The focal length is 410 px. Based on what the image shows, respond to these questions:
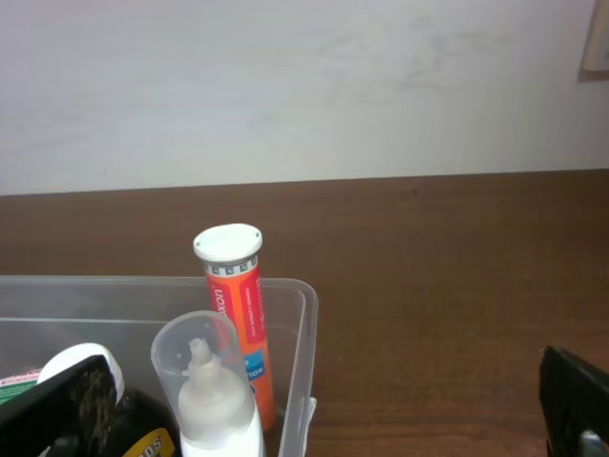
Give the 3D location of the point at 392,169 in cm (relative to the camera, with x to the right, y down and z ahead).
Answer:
(13.3, -8.9, 61.9)

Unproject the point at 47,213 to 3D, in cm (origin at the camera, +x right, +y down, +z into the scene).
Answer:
(-36.7, -2.1, 58.9)

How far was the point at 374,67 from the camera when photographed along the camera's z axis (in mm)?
547

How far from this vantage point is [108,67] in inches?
22.10

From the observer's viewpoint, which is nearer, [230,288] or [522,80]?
[230,288]

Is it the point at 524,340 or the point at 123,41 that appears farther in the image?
the point at 123,41

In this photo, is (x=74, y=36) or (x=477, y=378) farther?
(x=74, y=36)

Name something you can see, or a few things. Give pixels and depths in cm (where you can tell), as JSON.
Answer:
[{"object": "tube", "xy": [232, 316]}, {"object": "white bottle", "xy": [212, 394], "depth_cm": 15.0}]

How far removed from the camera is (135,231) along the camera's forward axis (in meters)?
0.525

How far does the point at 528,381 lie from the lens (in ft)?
0.953

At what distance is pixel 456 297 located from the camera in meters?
0.373

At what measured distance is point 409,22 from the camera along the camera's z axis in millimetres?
519

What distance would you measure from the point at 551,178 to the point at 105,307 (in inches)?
23.24

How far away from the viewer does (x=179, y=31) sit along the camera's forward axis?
53.5cm

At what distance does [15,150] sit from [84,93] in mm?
155

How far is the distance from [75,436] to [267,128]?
54.6cm

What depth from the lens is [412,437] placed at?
260 millimetres

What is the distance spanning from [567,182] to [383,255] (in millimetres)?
324
